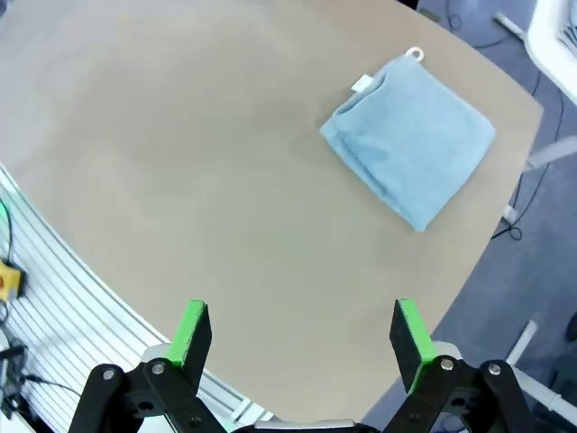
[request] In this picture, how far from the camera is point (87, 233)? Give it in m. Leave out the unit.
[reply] 0.415
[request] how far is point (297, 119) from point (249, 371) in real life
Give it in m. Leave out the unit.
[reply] 0.331
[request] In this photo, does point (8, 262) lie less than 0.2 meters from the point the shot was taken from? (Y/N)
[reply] N.
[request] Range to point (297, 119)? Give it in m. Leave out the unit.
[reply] 0.408
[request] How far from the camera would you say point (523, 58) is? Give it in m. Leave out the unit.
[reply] 1.272
